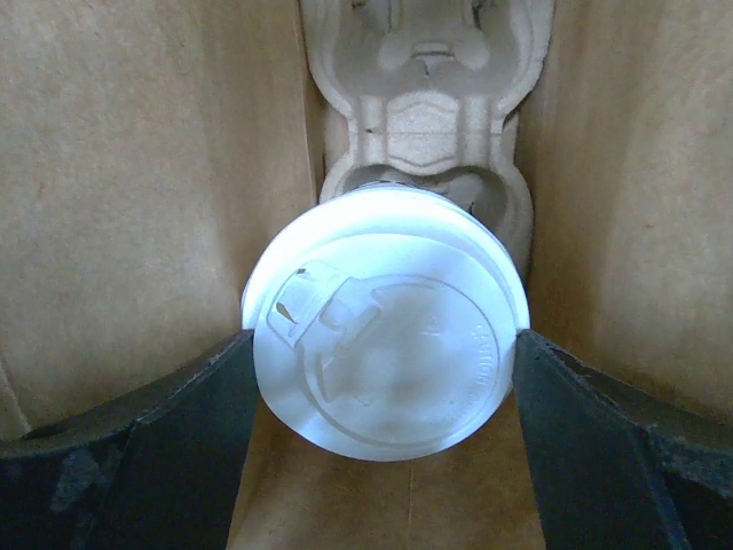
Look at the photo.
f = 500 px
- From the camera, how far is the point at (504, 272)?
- 0.132 m.
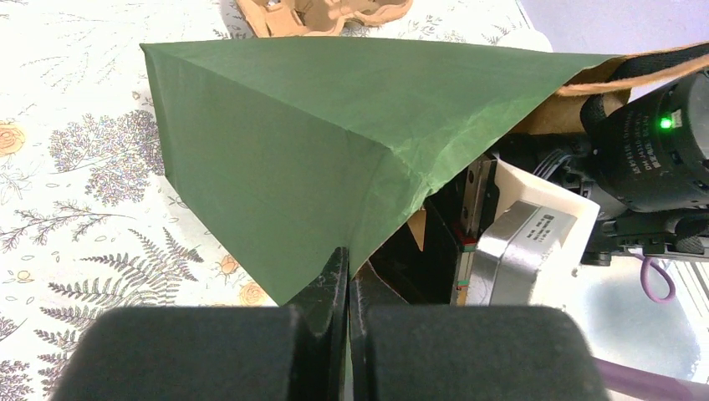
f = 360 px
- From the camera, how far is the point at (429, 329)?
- 0.033 m.
